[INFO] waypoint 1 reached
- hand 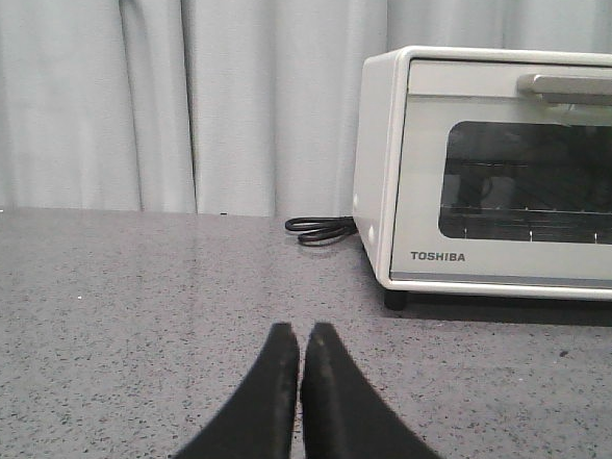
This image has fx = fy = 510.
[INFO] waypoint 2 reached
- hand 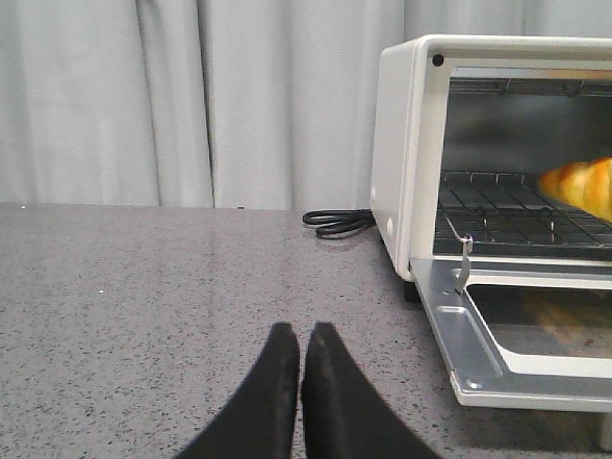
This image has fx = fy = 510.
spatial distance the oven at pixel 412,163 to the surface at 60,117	51cm
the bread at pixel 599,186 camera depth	38cm
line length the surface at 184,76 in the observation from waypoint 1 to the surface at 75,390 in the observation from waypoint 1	44cm
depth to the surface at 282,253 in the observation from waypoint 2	53cm
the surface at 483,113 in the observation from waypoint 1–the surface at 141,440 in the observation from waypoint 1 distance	30cm
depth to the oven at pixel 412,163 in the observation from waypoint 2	37cm
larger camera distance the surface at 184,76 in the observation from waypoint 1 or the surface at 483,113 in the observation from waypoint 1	the surface at 184,76 in the observation from waypoint 1
